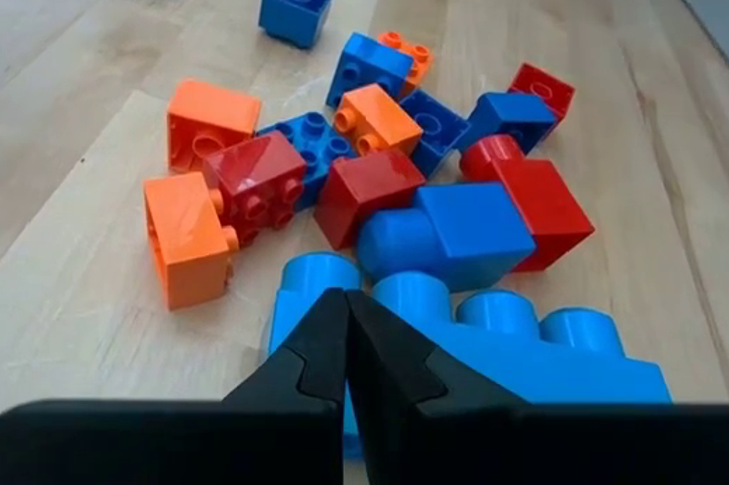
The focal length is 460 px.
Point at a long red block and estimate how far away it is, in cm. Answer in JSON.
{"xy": [492, 163], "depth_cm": 18.7}
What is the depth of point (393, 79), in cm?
20.5
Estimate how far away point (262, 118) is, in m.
0.213
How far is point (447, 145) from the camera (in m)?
0.206
